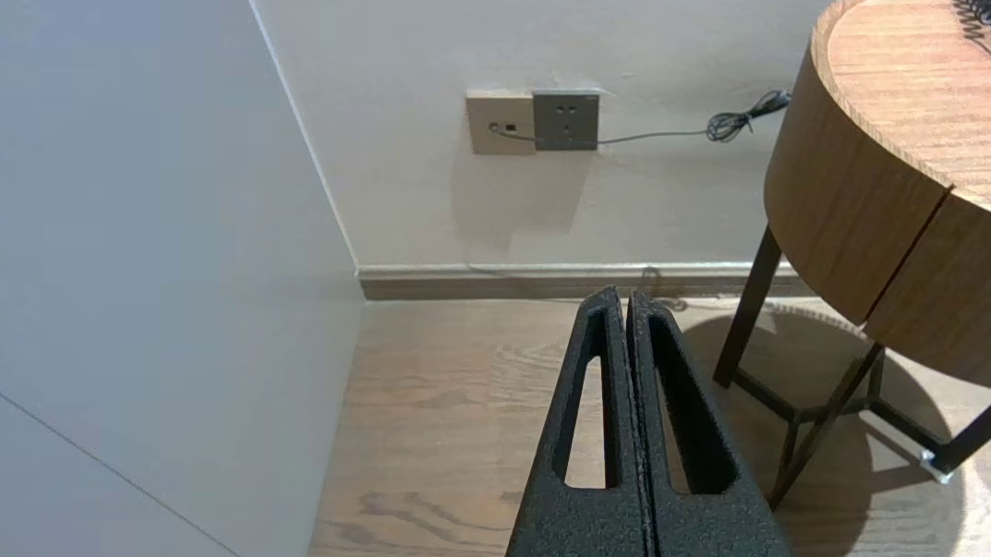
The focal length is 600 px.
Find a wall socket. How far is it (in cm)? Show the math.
Pixel: (564, 119)
Edge pixels: (534, 120), (598, 120)
Apparent size = 598 - 534 = 64 px
True size ≈ 8.7 cm
Distance from the camera = focal length · true size / apparent size = 600 · 8.7 / 64 = 81.6 cm
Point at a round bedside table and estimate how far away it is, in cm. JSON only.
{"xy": [952, 127], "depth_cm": 44.8}
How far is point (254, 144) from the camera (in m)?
0.688
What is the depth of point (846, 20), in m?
0.540
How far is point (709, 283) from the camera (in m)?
1.099
